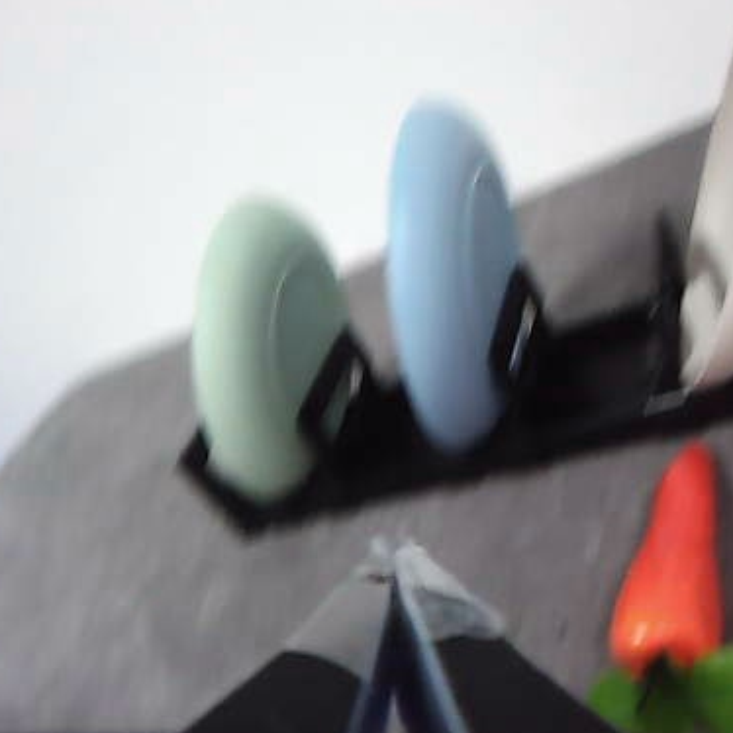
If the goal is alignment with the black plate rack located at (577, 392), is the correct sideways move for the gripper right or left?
Right
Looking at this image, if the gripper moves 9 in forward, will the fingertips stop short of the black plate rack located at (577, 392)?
Yes
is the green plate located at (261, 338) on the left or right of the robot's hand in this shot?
Left
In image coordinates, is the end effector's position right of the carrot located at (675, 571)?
No
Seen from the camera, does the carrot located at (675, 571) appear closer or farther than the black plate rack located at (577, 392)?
Closer
